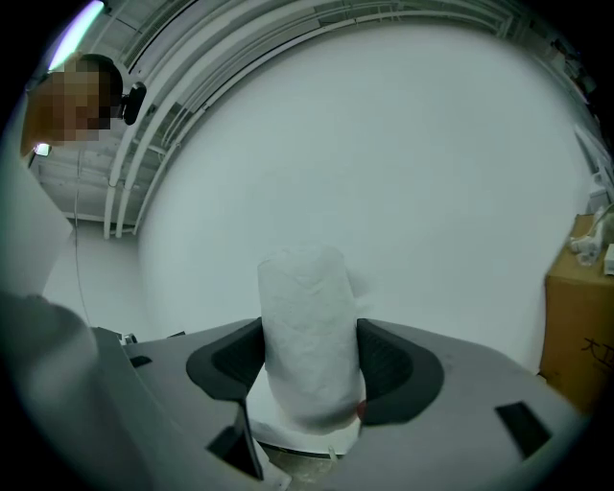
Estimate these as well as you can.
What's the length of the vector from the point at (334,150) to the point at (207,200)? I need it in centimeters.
The 3D distance between the point at (334,150) and the point at (207,200) comes to 66.7 cm.
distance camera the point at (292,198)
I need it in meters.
The point at (292,198) is at a depth of 0.478 m.
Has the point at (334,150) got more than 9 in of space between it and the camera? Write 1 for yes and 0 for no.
1
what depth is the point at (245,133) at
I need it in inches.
The range from the camera to the point at (245,133) is 23.5 in.
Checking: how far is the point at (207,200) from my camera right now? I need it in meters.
From the lens, the point at (207,200) is about 0.658 m away.
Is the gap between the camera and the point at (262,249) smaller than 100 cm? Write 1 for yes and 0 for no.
1
